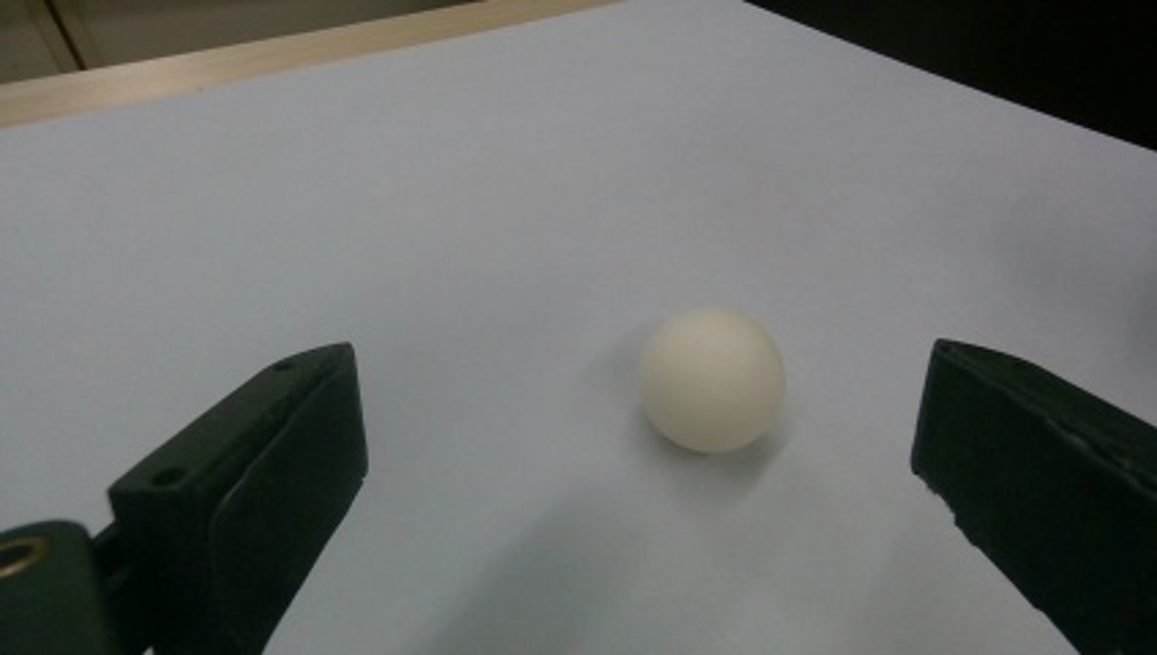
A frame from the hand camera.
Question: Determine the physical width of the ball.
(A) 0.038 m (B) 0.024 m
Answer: (A) 0.038 m

